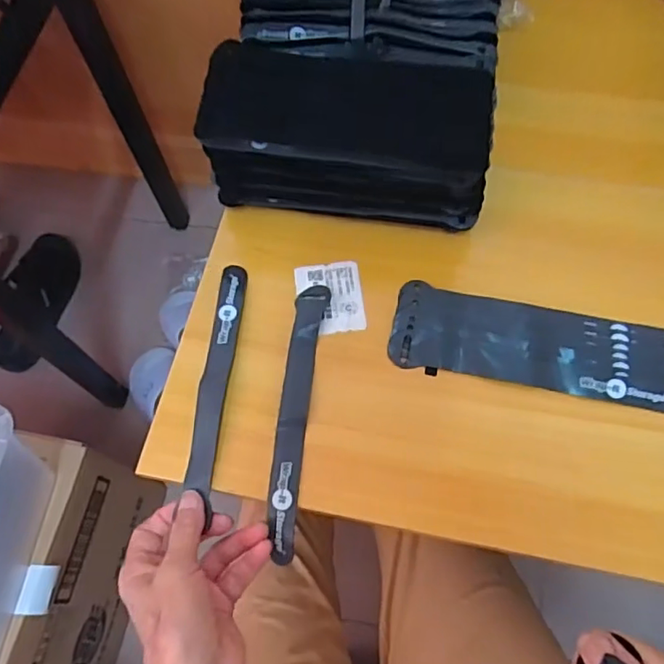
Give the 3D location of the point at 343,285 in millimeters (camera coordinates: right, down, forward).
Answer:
(9, -36, 439)

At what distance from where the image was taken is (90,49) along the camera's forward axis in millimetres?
706

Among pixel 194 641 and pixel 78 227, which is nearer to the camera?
pixel 194 641

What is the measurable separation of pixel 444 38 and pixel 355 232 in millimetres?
162

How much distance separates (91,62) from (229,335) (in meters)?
0.509

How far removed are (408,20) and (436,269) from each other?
0.194m

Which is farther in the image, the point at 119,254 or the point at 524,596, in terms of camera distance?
the point at 119,254

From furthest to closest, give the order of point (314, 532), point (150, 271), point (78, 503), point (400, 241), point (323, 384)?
point (150, 271), point (78, 503), point (314, 532), point (400, 241), point (323, 384)

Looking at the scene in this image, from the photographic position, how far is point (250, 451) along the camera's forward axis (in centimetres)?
38.6

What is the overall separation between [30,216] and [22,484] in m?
0.710

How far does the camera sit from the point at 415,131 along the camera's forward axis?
0.401m

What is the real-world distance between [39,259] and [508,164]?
860 millimetres

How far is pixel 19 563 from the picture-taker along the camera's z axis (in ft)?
1.833

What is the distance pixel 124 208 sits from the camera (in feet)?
3.531

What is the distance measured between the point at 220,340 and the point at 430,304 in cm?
15.5

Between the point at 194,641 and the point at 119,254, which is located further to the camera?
the point at 119,254

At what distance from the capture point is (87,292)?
3.397ft

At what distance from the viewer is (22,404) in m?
1.055

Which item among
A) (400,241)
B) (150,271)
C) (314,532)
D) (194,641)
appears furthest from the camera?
(150,271)

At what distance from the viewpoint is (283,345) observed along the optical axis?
416 mm

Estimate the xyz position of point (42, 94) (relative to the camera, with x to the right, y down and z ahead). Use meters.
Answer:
(-0.475, -0.389, 0.942)

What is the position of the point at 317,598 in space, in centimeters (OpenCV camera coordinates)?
(-1.3, 23.6, 51.0)

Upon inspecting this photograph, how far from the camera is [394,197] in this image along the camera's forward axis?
42.6 centimetres
